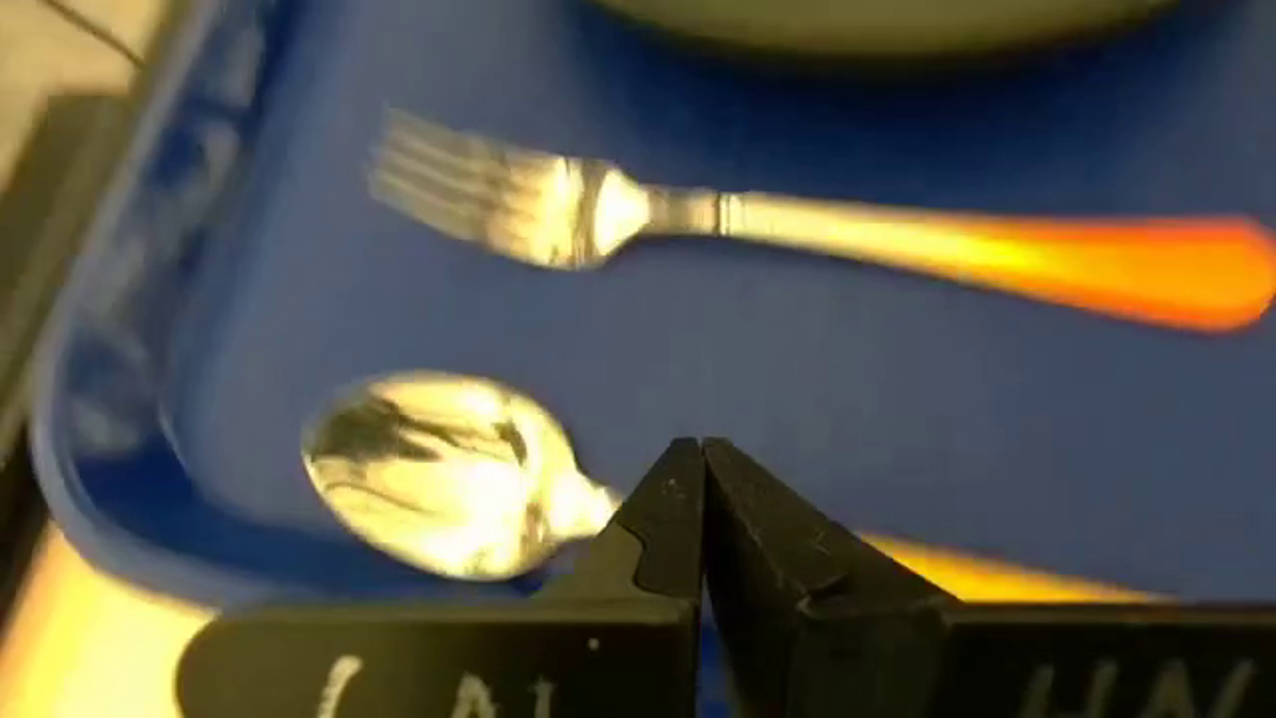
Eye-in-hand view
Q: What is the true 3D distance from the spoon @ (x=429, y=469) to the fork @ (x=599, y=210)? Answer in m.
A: 0.077 m
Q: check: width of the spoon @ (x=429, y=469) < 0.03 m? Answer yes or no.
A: no
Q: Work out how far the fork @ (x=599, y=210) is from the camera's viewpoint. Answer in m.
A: 0.169 m
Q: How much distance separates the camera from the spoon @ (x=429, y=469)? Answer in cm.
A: 14.7 cm
